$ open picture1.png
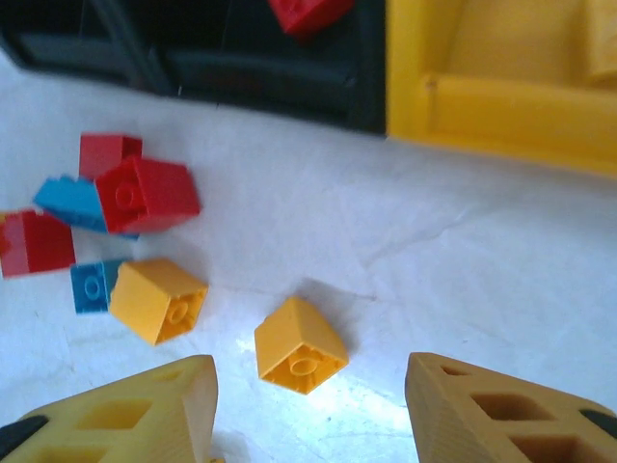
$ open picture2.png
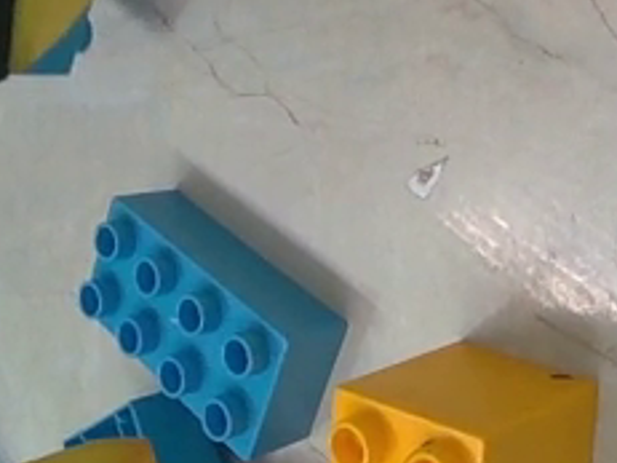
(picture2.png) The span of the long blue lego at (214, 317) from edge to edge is 0.04m.
